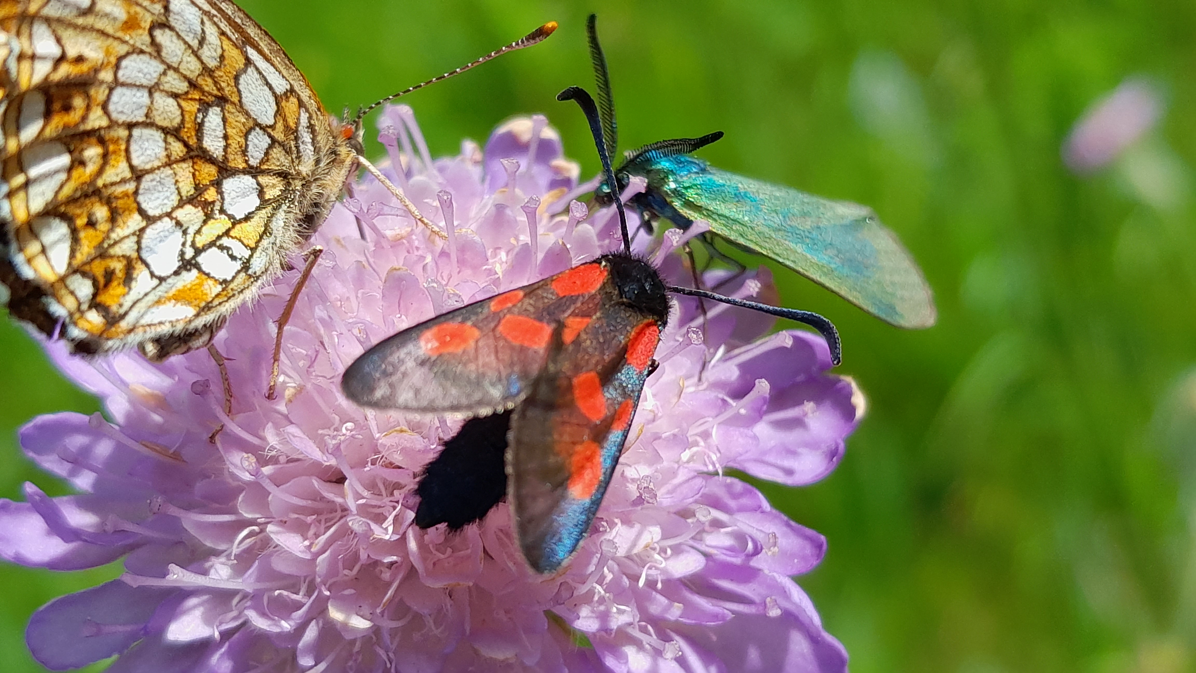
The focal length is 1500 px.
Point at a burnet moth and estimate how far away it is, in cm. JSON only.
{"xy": [535, 386], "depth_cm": 5.6}
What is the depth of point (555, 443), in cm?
5.5
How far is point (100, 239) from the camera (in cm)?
6.4
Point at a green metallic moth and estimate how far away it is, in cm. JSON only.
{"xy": [770, 218], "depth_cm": 7.3}
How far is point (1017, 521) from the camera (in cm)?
10.9
